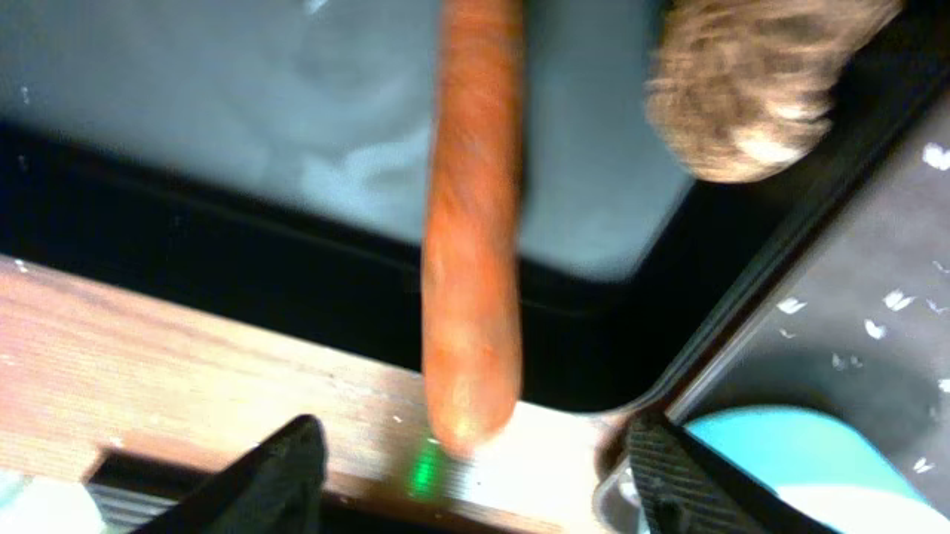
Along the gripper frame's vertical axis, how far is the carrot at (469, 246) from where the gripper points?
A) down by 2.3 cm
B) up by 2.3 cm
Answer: B)
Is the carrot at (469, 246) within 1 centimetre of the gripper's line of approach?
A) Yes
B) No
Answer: B)
